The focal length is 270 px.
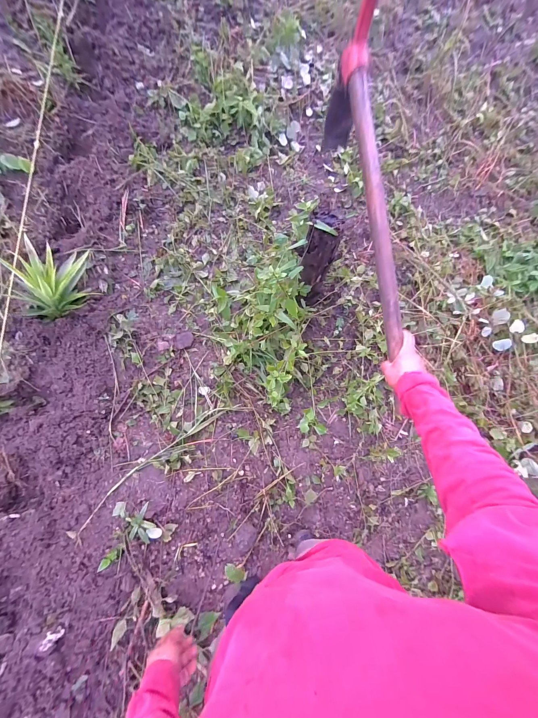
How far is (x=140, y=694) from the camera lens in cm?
45.3

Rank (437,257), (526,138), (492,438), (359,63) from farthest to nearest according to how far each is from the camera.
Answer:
(526,138)
(437,257)
(492,438)
(359,63)

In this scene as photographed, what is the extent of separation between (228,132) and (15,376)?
1581 millimetres

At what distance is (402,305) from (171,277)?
1.229 metres

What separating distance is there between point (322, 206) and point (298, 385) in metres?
0.773

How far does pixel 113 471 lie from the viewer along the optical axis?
3.682ft

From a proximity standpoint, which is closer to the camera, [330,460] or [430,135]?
[330,460]

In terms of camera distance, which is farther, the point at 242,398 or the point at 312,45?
the point at 312,45

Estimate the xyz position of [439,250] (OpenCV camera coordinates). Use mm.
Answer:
(994, -629, 1585)

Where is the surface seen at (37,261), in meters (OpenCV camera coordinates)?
(-0.947, -0.396, 1.111)

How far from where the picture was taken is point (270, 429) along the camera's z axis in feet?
4.081

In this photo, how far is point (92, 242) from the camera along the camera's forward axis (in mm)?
1261

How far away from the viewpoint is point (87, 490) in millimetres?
1091

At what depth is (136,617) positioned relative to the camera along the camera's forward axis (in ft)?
3.289

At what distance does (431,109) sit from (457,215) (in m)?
0.715

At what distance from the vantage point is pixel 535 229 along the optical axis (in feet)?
5.579

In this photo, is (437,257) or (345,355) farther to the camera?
(437,257)

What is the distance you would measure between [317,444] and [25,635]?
124.3cm

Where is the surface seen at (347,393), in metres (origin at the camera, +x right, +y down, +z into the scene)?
(0.379, 0.168, 1.312)

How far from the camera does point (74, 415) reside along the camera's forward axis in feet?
3.650

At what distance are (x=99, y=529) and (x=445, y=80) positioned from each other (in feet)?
10.280

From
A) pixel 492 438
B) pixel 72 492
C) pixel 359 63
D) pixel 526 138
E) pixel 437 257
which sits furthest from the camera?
pixel 526 138

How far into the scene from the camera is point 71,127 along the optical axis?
134.3 centimetres
